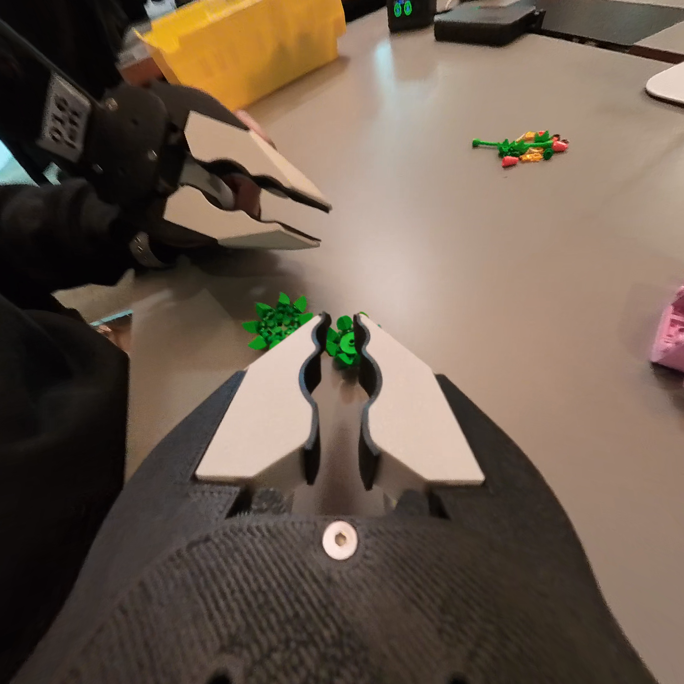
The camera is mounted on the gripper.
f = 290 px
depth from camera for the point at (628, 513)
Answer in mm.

124

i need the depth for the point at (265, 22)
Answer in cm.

42.0

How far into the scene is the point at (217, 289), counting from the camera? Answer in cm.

25.9

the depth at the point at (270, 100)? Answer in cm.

47.4

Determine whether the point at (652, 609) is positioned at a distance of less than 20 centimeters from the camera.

yep

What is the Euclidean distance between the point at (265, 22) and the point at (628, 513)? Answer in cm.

66.0

